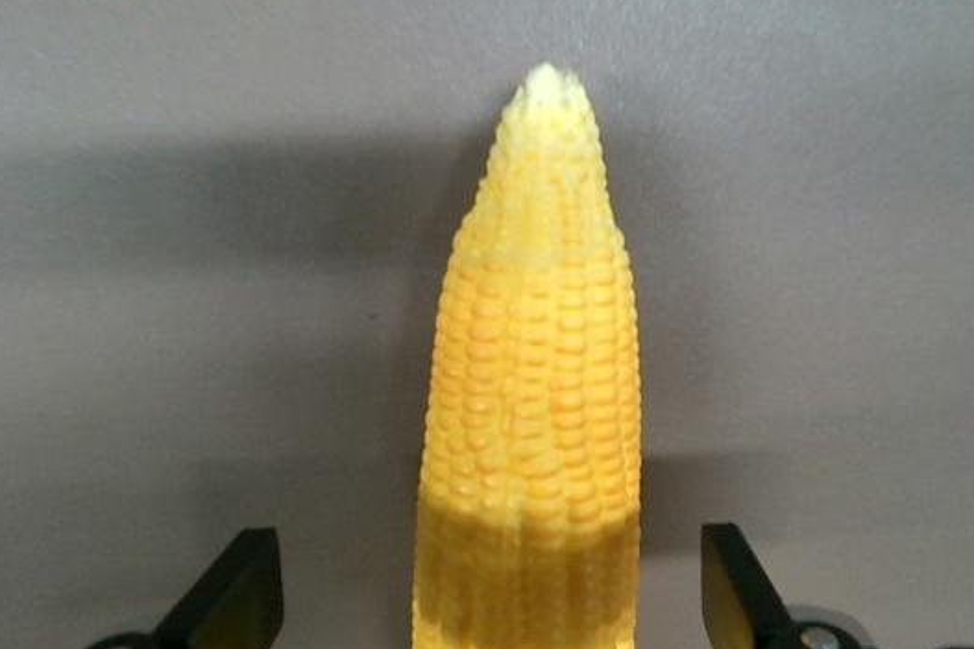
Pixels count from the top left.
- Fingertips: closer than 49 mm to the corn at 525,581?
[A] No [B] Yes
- [B] Yes
